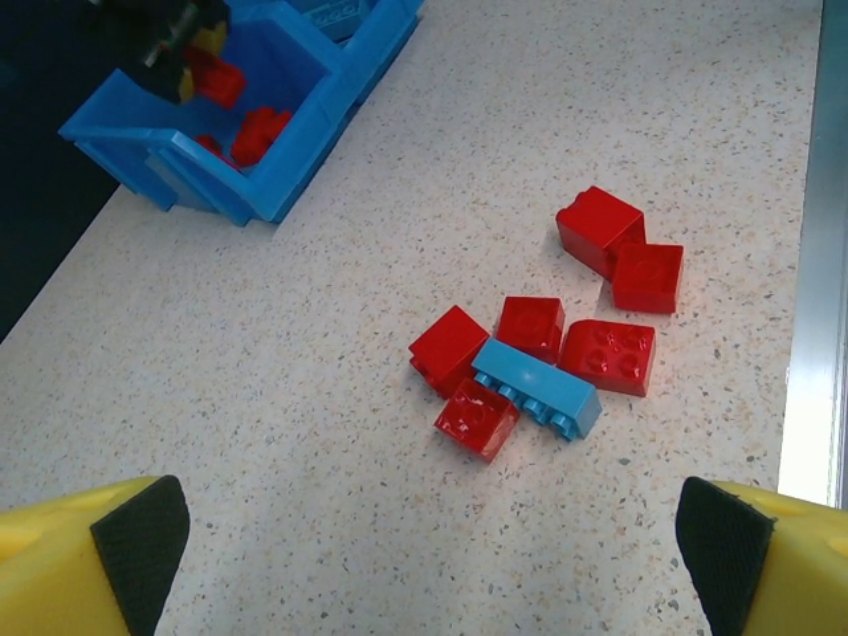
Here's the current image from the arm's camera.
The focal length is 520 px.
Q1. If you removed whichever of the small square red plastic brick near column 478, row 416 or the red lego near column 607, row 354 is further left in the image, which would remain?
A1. The red lego.

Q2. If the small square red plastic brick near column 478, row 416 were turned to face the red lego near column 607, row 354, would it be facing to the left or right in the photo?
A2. Right.

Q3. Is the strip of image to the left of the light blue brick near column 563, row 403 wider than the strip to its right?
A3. Yes.

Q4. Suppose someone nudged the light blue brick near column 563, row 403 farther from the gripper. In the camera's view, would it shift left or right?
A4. Right.

